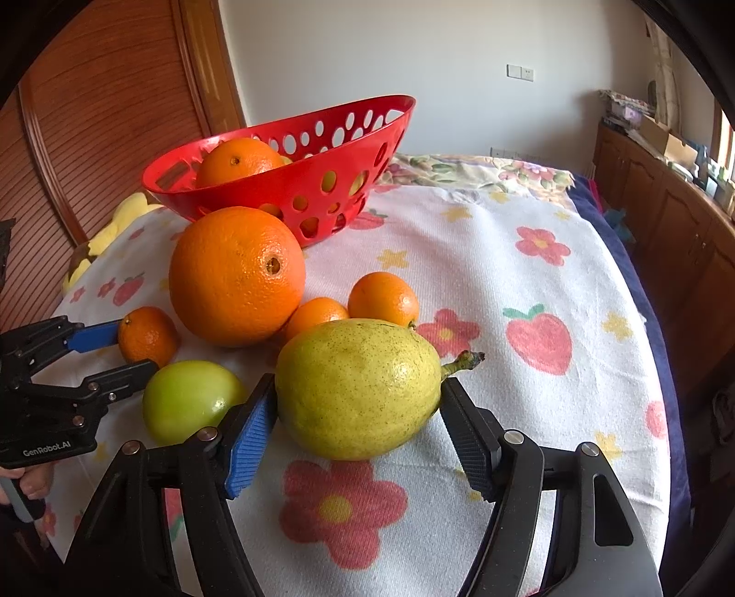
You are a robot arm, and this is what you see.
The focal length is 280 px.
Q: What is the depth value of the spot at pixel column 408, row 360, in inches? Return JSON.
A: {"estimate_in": 4}
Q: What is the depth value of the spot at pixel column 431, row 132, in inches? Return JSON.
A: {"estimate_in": 62}
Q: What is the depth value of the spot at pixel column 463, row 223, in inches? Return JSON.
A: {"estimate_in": 9}
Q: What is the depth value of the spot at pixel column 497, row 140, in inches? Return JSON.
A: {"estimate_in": 58}
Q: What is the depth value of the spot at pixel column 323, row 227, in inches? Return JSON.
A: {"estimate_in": 8}
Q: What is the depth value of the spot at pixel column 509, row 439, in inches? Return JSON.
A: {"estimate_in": 3}
